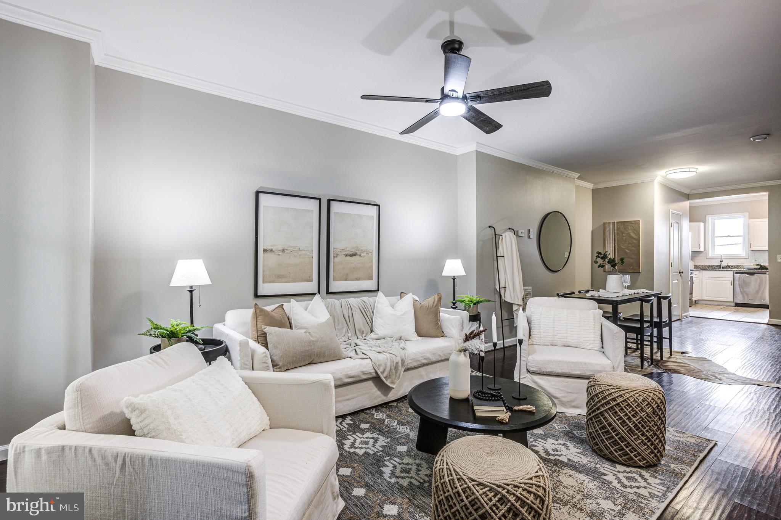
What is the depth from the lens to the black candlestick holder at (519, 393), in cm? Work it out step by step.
Edges: (519, 338), (519, 400)
True size across the line of sight ~ 36.2 cm
Size in the image = 400 - 338 = 62 px
Focal length ~ 380 px
Depth = focal length * true size / size in the image = 380 * 36.2 / 62 = 221.9 cm
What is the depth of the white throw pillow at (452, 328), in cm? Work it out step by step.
Edges: (452, 315), (452, 339)
True size across the line of sight ~ 23.1 cm
Size in the image = 339 - 315 = 24 px
Depth = focal length * true size / size in the image = 380 * 23.1 / 24 = 365.8 cm
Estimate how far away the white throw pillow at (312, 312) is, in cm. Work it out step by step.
Edges: (290, 317), (327, 311)
True size across the line of sight ~ 31.4 cm
Size in the image = sqrt((327 - 290)**2 + (317 - 311)**2) = 37 px
Depth = focal length * true size / size in the image = 380 * 31.4 / 37 = 322.5 cm
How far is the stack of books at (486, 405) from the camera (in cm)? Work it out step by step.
Edges: (472, 405), (506, 411)
True size across the line of sight ~ 17.8 cm
Size in the image = sqrt((506 - 472)**2 + (411 - 405)**2) = 35 px
Depth = focal length * true size / size in the image = 380 * 17.8 / 35 = 193.3 cm
